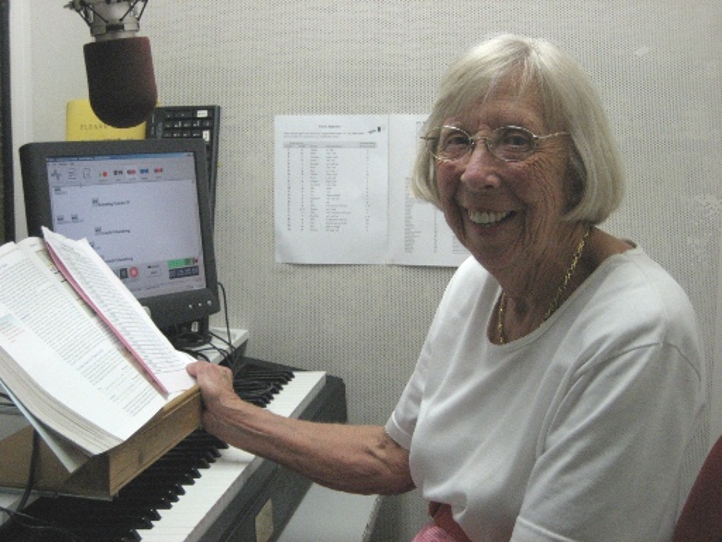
What does the computer monitor @ x=133, y=218 measure lengthwise? Answer in a sentence.
I'd say 0.36 m.

Of the two, the book page @ x=120, y=311 and the computer monitor @ x=133, y=218, which is closest to the camera? Answer in a sentence.
The book page is nearer.

Tell me the distance from the viewpoint to the eyeglasses @ x=494, y=143. Tell me briefly.
Estimated at 1.42 m.

How much distance lies between the computer monitor @ x=133, y=218 and the book page @ x=120, y=311, point to point? Tell me briefly.
roughly 0.36 m

In person, which is bigger, the book page @ x=120, y=311 or the eyeglasses @ x=494, y=143? Answer in a sentence.
The book page is bigger.

